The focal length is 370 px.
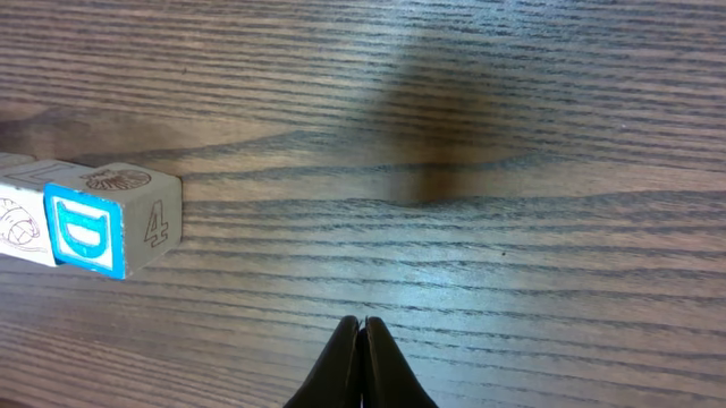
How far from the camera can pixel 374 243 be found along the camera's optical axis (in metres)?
0.134

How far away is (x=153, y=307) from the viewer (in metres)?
0.171

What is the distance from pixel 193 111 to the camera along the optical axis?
133mm

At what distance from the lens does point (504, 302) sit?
0.429 ft

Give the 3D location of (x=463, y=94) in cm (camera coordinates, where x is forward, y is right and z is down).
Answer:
(11.1, 3.1, -3.3)

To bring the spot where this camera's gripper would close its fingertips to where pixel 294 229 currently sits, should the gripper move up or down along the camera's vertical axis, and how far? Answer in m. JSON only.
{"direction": "up", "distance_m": 0.025}

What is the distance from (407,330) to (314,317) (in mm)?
38

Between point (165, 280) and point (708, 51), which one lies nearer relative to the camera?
point (708, 51)

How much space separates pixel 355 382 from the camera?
0.071 m

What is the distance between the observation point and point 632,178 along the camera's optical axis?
10.9 cm

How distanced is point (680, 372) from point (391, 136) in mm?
127

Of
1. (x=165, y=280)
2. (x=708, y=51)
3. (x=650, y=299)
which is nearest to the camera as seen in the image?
(x=708, y=51)

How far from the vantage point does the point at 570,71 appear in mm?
103

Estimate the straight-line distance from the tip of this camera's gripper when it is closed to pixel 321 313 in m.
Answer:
0.058

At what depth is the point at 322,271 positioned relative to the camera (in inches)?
5.65

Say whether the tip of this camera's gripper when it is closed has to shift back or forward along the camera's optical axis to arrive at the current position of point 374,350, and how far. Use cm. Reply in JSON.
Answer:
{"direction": "back", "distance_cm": 2.2}

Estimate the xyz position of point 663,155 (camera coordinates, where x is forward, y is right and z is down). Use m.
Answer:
(0.105, 0.087, -0.013)

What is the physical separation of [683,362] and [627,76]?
0.323ft

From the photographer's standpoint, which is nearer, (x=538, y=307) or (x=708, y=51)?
(x=708, y=51)

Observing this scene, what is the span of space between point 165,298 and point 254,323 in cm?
4.5

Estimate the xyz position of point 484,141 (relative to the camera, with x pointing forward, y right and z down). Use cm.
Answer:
(11.4, 3.9, -1.9)

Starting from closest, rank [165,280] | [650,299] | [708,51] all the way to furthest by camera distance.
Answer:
[708,51], [650,299], [165,280]

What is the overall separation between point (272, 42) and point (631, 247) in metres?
0.132

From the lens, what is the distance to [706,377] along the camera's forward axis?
0.124 metres

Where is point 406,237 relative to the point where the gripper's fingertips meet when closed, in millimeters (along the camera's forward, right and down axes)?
(36, 17, -22)

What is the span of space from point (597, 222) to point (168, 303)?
176mm

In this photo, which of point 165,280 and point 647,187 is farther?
point 165,280
